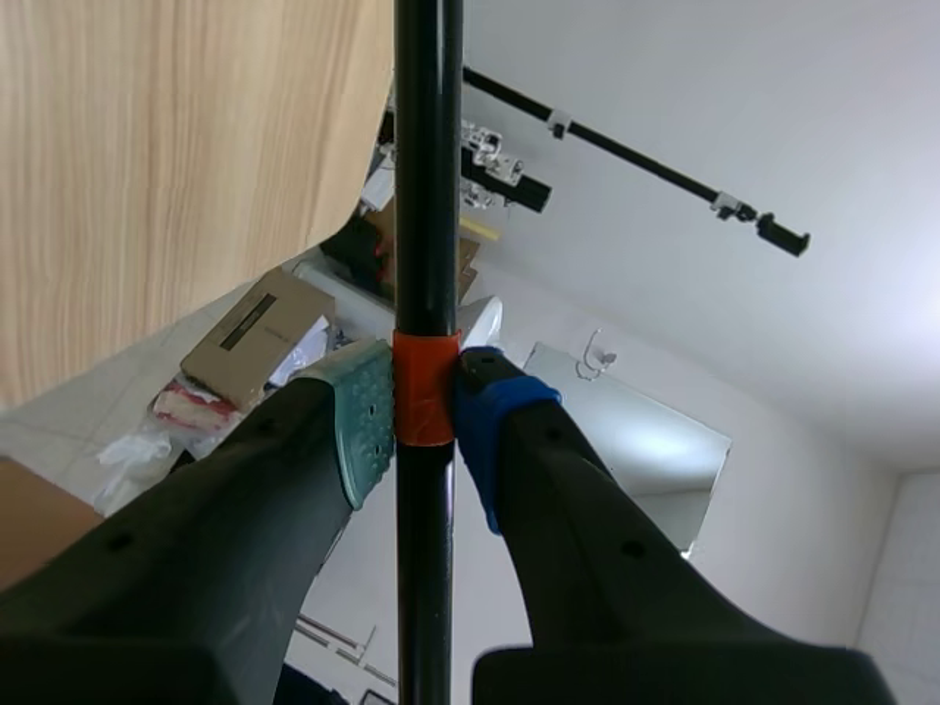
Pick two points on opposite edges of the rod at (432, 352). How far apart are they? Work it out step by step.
Actual size ≈ 1.2 cm
Edge pixels: (392, 352), (456, 352)
Apparent size = 456 - 392 = 64 px
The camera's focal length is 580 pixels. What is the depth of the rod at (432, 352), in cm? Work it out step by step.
Distance = focal length * actual size / apparent size = 580 * 1.2 / 64 = 10.9 cm
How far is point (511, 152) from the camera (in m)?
1.859
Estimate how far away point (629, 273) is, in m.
2.117
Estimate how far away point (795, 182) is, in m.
1.412
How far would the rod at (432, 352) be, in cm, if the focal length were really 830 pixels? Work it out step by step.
Distance = focal length * actual size / apparent size = 830 * 1.2 / 64 = 15.6 cm
